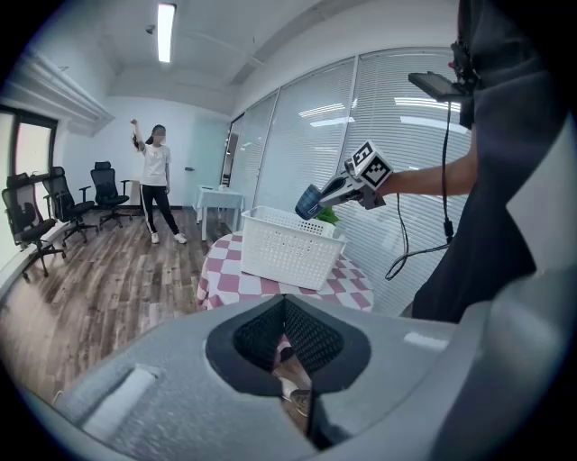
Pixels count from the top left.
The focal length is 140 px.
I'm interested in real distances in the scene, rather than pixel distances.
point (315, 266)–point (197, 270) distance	142.3 cm.
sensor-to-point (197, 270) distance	131.1 cm.
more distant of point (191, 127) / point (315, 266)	Point (191, 127).
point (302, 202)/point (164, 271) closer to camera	Point (302, 202).
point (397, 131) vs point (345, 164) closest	Point (345, 164).
